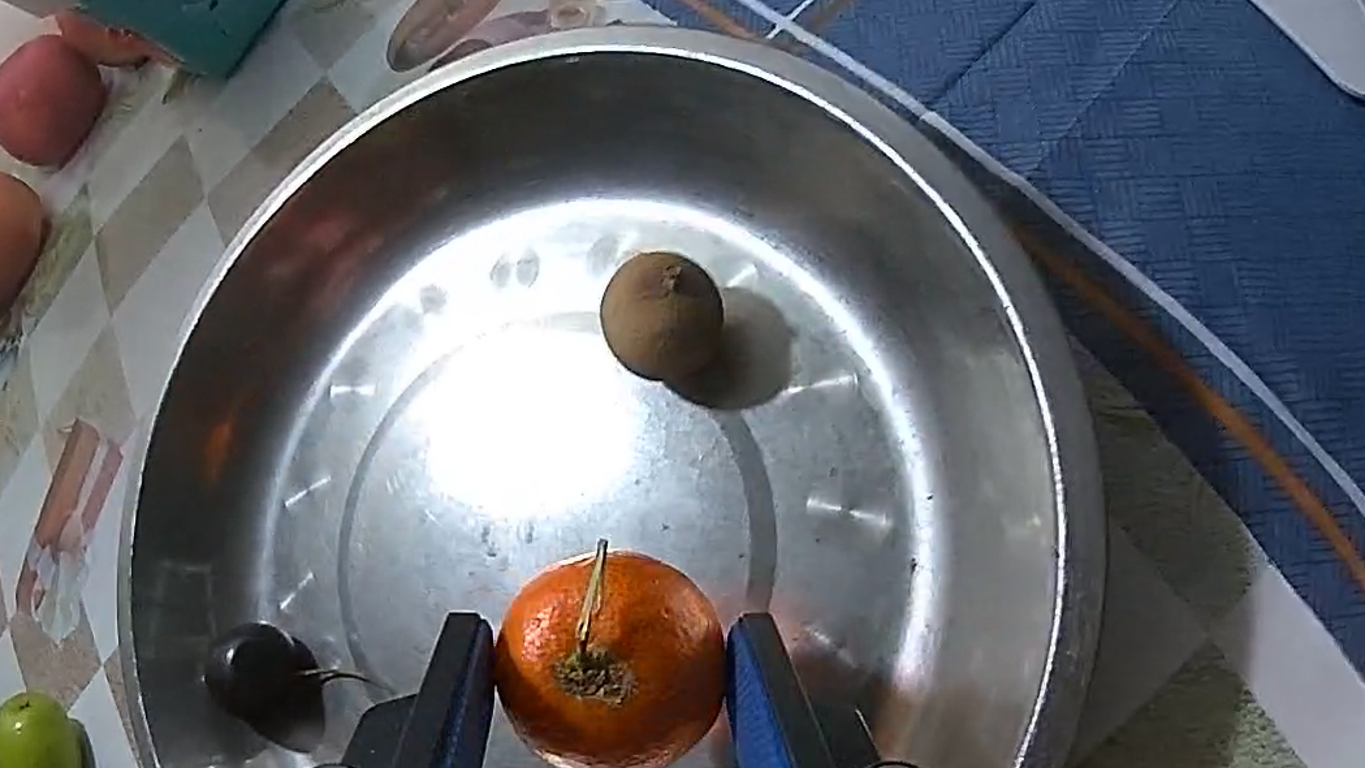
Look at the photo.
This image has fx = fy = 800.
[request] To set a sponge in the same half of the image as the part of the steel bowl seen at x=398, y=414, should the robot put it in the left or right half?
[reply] Left
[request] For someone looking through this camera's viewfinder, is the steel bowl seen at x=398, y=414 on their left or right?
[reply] Left
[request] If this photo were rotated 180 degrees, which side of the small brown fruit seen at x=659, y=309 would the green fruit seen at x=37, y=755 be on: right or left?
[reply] Right
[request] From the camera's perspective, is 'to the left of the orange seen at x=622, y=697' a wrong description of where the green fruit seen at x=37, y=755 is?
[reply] No
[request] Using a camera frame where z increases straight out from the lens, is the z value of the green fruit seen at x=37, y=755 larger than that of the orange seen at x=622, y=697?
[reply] Yes
